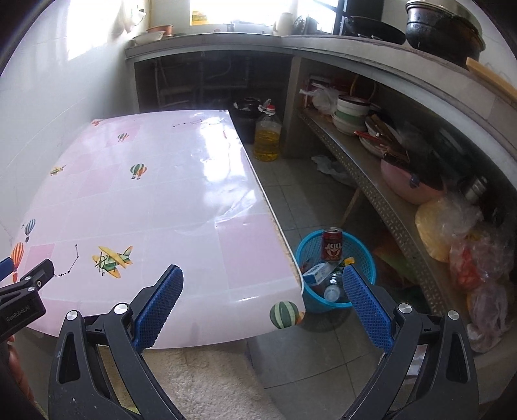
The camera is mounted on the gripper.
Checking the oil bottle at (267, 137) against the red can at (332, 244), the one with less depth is the red can.
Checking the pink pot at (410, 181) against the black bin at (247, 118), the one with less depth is the pink pot.
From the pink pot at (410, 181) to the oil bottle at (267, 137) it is 85.8 cm.
